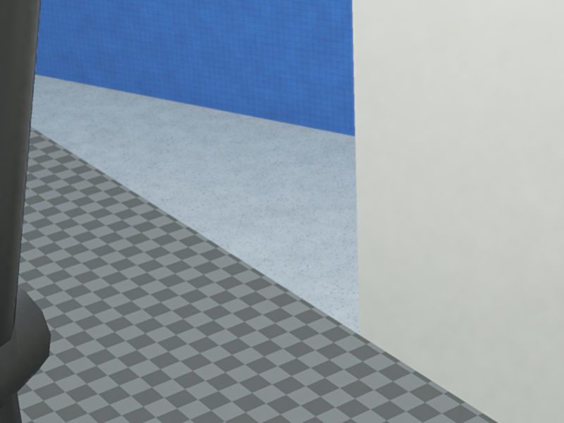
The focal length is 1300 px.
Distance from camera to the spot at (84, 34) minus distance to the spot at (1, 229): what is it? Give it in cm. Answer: Approx. 353.8 cm.
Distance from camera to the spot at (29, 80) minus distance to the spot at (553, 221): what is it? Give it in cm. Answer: Approx. -75.3 cm.
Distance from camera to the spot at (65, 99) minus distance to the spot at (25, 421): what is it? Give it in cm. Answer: Approx. 316.6 cm.
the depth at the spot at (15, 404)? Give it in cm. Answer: Approx. 86.9 cm.
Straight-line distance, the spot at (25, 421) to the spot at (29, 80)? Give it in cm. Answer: Approx. 45.8 cm.
